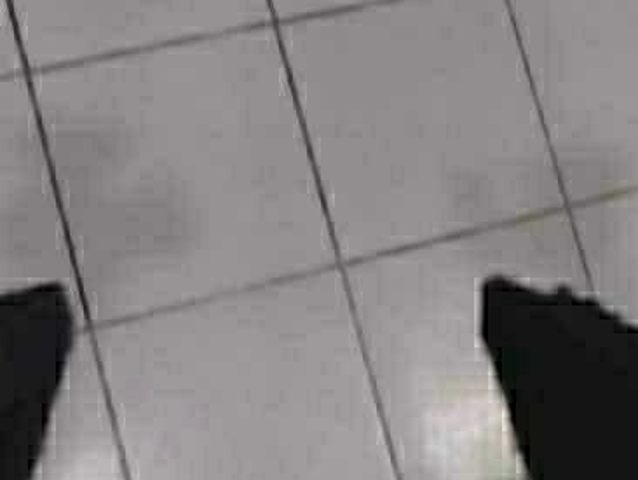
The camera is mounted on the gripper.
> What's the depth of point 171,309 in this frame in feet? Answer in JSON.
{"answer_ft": 4.0}
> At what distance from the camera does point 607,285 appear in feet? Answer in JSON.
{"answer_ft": 4.4}
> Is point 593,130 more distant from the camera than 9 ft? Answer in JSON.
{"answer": false}
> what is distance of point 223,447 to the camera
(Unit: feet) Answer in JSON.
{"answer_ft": 4.0}
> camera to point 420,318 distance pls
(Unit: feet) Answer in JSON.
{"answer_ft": 4.2}
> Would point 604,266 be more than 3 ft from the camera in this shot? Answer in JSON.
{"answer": true}
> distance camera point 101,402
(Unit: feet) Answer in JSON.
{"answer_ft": 3.9}
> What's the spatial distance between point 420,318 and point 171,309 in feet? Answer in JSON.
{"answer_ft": 0.9}
